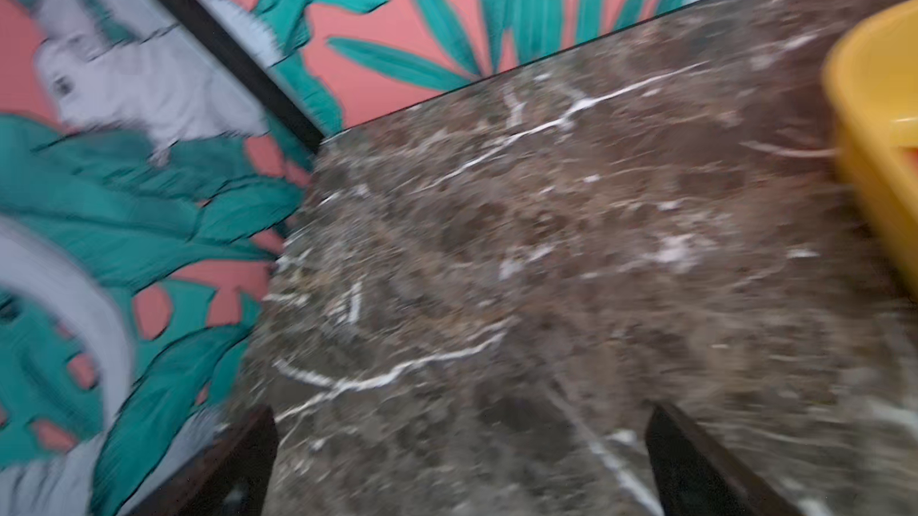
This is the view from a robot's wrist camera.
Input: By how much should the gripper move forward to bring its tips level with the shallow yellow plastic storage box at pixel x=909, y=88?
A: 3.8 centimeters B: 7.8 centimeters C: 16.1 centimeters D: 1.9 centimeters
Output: C
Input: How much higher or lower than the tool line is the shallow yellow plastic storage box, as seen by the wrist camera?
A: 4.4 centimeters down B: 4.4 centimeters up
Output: B
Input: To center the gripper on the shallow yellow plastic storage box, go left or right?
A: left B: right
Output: B
